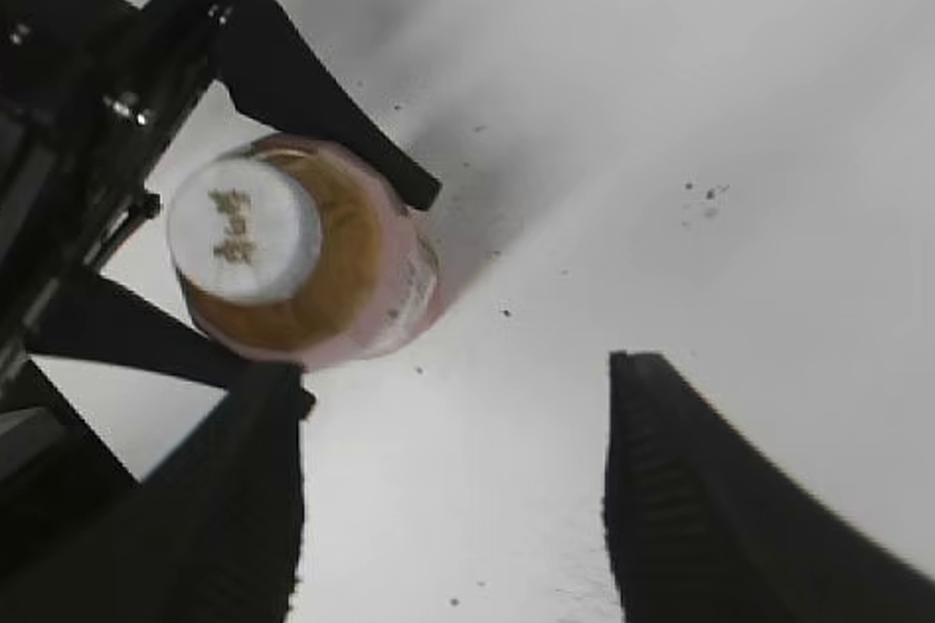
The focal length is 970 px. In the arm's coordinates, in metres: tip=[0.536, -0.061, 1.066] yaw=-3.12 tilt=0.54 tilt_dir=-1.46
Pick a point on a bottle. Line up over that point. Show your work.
Bottle: at (372, 289)
Where the gripper would land: (479, 364)
Offset right in the image ~ -0.022 m
Offset up in the image ~ 0.023 m
Image right, in the arm's axes = (cos(yaw), sin(yaw)) = (cos(-3.12), sin(-3.12)) = (-1.000, -0.022)
Image up, in the arm's axes = (-sin(yaw), cos(yaw)) = (0.022, -1.000)
Move = offset right * image right + offset up * image up = -0.022 * (-1.000, -0.022) + 0.023 * (0.022, -1.000) = (0.023, -0.023) m
Target = tip + move = (0.536, -0.061) + (0.023, -0.023) = (0.559, -0.084) m
Distance to move = sqrt(0.023**2 + (-0.023)**2) = 0.033 m
Lined up already (within 0.02 m)? 0.033 >= 0.02, so no
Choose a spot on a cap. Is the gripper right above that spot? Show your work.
Cap: at (244, 228)
Where the gripper would land: (479, 364)
Offset right in the image ~ -0.044 m
Offset up in the image ~ 0.034 m
Image right, in the arm's axes = (cos(yaw), sin(yaw)) = (cos(-3.12), sin(-3.12)) = (-1.000, -0.022)
Image up, in the arm's axes = (-sin(yaw), cos(yaw)) = (0.022, -1.000)
Move = offset right * image right + offset up * image up = -0.044 * (-1.000, -0.022) + 0.034 * (0.022, -1.000) = (0.045, -0.033) m
Target = tip + move = (0.536, -0.061) + (0.045, -0.033) = (0.581, -0.094) m
Distance to move = sqrt(0.045**2 + (-0.033)**2) = 0.056 m
Lined up (within 0.02 m)? 0.056 >= 0.02, so no
